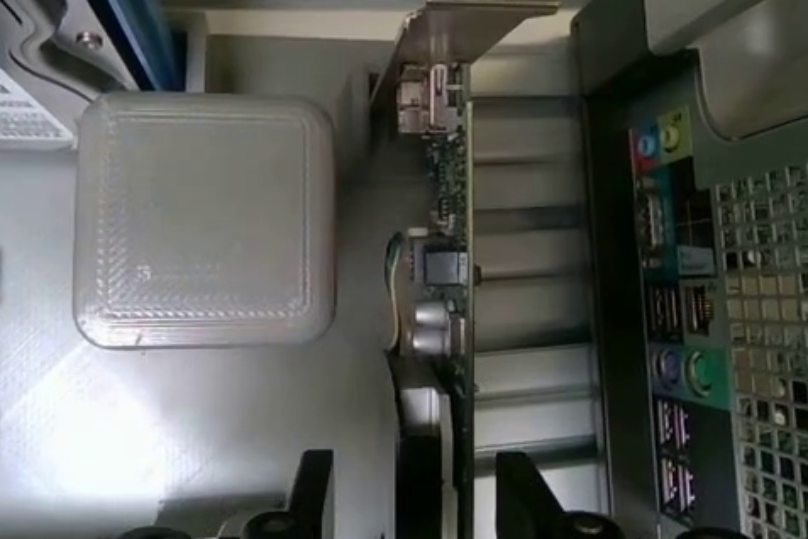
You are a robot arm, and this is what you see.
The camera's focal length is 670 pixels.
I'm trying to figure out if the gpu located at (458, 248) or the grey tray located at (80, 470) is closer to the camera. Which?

The gpu is nearer the lens.

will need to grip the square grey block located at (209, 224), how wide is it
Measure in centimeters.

Something like 2.8 centimeters.

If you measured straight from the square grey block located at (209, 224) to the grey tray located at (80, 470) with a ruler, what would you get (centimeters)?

Roughly 16.0 centimeters in a straight line.

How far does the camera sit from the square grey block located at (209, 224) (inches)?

Roughly 2.8 inches from the viewpoint.

